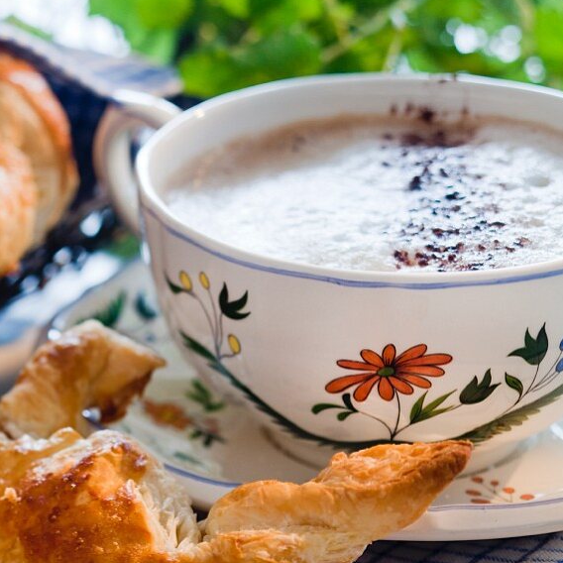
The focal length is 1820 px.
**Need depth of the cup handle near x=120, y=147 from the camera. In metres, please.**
0.541

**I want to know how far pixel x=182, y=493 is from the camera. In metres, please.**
0.418

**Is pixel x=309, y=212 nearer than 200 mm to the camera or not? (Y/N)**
N

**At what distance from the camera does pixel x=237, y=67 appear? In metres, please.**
0.583

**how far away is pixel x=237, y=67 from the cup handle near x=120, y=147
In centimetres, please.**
6.5

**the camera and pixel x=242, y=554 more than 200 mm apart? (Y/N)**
Y

